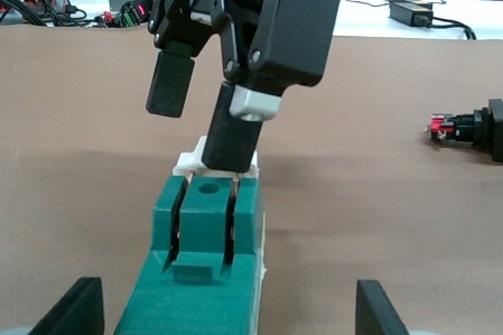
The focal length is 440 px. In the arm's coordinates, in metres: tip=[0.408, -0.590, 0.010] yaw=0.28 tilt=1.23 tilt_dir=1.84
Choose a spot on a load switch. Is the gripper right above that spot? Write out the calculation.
Load switch: at (188, 332)
Where the gripper would land: (229, 304)
Offset right in the image ~ -0.011 m
Offset up in the image ~ -0.025 m
Image right, in the arm's axes = (cos(yaw), sin(yaw)) = (cos(0.28), sin(0.28)) = (0.961, 0.276)
Image up, in the arm's axes = (-sin(yaw), cos(yaw)) = (-0.276, 0.961)
Move = offset right * image right + offset up * image up = -0.011 * (0.961, 0.276) + (-0.025) * (-0.276, 0.961) = (-0.004, -0.027) m
New position = tip + move = (0.408, -0.590) + (-0.004, -0.027) = (0.404, -0.617) m
Length of the move = sqrt((-0.004)**2 + (-0.027)**2) = 0.027 m
Lined up (within 0.02 m)? 0.027 >= 0.02, so no
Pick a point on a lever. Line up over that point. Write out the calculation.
Lever: at (195, 163)
Where the gripper would land: (229, 304)
Offset right in the image ~ -0.018 m
Offset up in the image ~ 0.053 m
Image right, in the arm's axes = (cos(yaw), sin(yaw)) = (cos(0.28), sin(0.28)) = (0.961, 0.276)
Image up, in the arm's axes = (-sin(yaw), cos(yaw)) = (-0.276, 0.961)
Move = offset right * image right + offset up * image up = -0.018 * (0.961, 0.276) + 0.053 * (-0.276, 0.961) = (-0.032, 0.046) m
New position = tip + move = (0.408, -0.590) + (-0.032, 0.046) = (0.376, -0.544) m
Length of the move = sqrt((-0.032)**2 + 0.046**2) = 0.056 m
Lined up already (within 0.02 m)? 0.056 >= 0.02, so no
